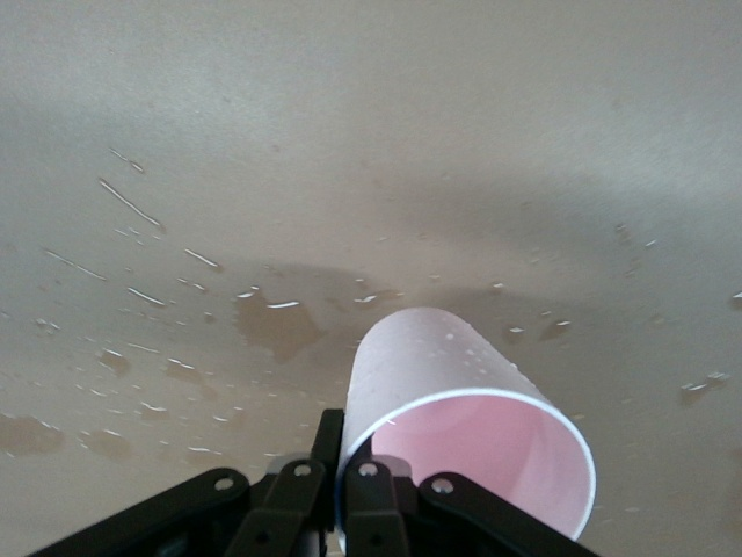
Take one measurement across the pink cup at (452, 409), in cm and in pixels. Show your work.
Real size ≈ 8.0 cm
Edge pixels: (350, 382), (587, 446)
Size in the image = sqrt((587 - 350)^2 + (446 - 382)^2) = 245 px
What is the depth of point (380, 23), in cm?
22.3
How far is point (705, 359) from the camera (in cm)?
26.7
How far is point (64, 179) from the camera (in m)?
0.248
